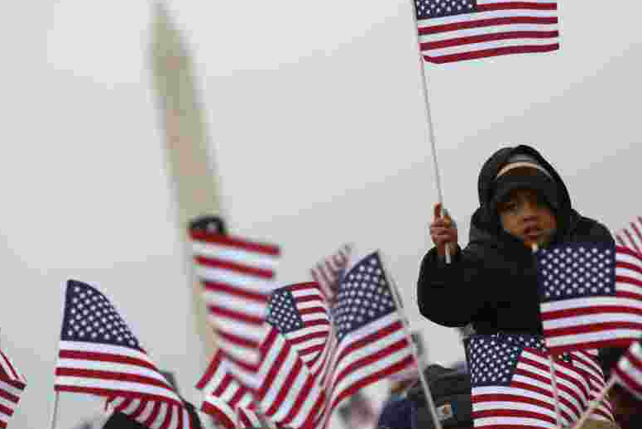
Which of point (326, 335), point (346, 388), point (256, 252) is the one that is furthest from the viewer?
point (326, 335)

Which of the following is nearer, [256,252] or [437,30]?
[256,252]

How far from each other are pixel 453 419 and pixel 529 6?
3.36 meters

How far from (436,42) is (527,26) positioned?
0.70 metres

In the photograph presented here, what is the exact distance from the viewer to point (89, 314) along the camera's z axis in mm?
20367

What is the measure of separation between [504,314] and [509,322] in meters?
0.06

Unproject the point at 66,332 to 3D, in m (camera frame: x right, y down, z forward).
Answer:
(-1.19, 0.55, 20.29)

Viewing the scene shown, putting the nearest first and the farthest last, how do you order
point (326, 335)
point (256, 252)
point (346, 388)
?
1. point (256, 252)
2. point (346, 388)
3. point (326, 335)

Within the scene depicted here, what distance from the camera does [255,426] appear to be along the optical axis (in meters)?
19.7

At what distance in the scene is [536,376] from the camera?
64.9ft

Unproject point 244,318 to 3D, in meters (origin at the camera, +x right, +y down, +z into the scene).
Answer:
(-0.25, 0.34, 14.09)

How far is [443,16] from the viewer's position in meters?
22.7

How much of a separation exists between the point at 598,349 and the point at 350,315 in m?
3.37

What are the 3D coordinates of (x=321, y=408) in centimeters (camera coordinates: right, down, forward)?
(0, 85, 1905)

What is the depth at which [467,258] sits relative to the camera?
799 inches

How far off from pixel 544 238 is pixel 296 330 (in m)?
2.47

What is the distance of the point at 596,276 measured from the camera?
18.2m

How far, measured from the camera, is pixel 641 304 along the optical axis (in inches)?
722

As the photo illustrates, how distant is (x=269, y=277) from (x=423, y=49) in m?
8.48

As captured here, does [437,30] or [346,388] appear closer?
[346,388]

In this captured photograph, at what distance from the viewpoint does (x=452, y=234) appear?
64.7 feet

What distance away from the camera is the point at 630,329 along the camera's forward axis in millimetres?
18069

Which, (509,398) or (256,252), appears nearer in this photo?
(256,252)
